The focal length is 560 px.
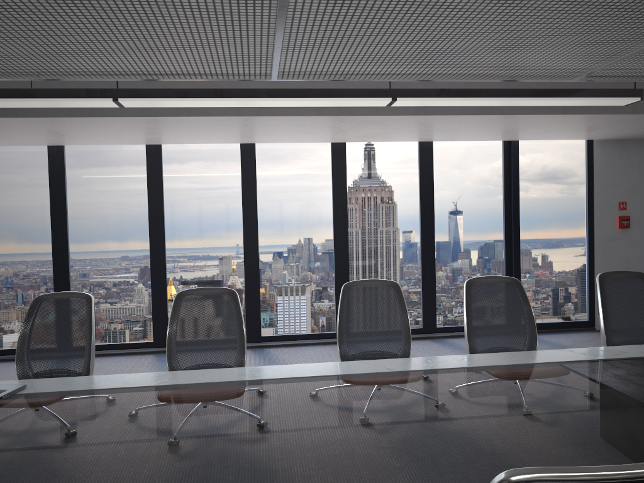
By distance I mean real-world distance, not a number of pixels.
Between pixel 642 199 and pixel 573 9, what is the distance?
256 inches

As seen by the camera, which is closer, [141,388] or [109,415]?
[109,415]

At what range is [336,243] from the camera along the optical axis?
7.16 meters

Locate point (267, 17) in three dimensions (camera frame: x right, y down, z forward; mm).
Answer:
(-197, -813, 2023)

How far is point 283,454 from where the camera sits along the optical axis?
198cm

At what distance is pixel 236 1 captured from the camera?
1871mm

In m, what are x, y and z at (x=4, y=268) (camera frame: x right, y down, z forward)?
(-3.83, 0.32, 6.72)

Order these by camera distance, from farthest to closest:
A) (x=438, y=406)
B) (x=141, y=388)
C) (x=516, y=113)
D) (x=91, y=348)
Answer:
1. (x=516, y=113)
2. (x=91, y=348)
3. (x=141, y=388)
4. (x=438, y=406)

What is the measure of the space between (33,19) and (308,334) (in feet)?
18.4

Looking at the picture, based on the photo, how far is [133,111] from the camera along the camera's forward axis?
4.95m

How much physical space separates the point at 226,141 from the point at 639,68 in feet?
15.1

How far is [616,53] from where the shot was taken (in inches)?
103

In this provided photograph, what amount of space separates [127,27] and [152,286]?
5.19m

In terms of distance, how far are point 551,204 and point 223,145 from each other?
4.37 m

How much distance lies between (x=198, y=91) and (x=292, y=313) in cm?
377

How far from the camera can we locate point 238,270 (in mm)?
7044

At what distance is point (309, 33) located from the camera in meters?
2.20

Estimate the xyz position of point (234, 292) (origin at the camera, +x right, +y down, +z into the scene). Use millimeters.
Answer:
(-559, 323, 3555)

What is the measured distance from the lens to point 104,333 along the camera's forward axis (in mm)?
6877

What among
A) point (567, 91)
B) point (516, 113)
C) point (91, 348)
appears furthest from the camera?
point (516, 113)

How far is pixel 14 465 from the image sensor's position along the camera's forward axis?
76.8 inches

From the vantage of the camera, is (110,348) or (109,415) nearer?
(109,415)

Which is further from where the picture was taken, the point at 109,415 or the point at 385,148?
the point at 385,148
